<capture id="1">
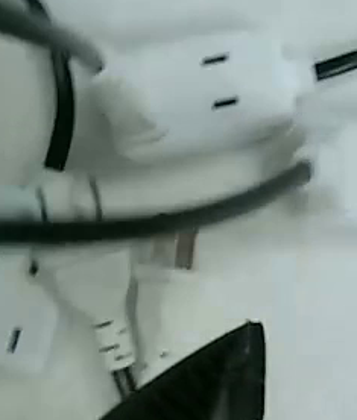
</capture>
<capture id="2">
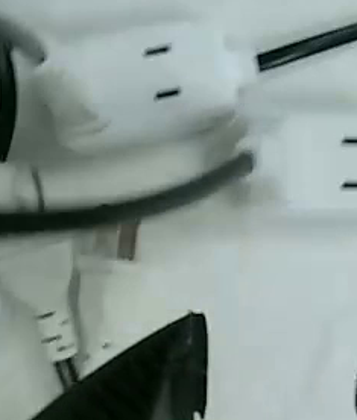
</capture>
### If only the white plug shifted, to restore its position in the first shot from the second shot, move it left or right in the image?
right

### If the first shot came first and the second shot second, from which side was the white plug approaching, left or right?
right

